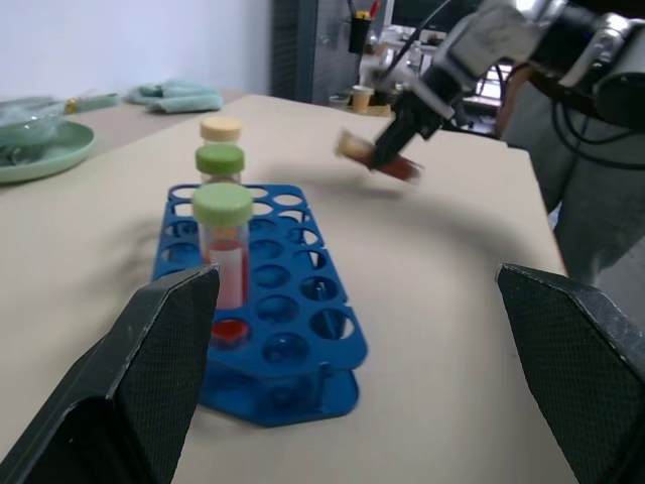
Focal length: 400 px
1. From where this photo was taken, how far away is pixel (x=76, y=95)?
a) 191mm b) 694mm c) 364mm d) 100mm
b
2. For the log: distance between pixel (x=297, y=264) and pixel (x=634, y=85)?
a) 553mm b) 330mm
b
3. From this vantage point, how far off is pixel (x=473, y=430)?
a) 79mm b) 137mm c) 236mm
c
4. Report the depth value at pixel (x=634, y=85).
a) 966mm b) 338mm c) 572mm
b
5. whats closer to the camera pixel (x=297, y=264) or pixel (x=223, y=199)
a) pixel (x=223, y=199) b) pixel (x=297, y=264)
a
6. what depth is pixel (x=542, y=35) at
a) 1270mm b) 358mm c) 675mm
b
7. Where along the depth axis is pixel (x=430, y=450), counting from the camera?
a) 600mm b) 365mm c) 222mm d) 987mm
c
8. Can you measure pixel (x=223, y=199) to pixel (x=430, y=450)?
a) 386mm b) 182mm c) 820mm
b
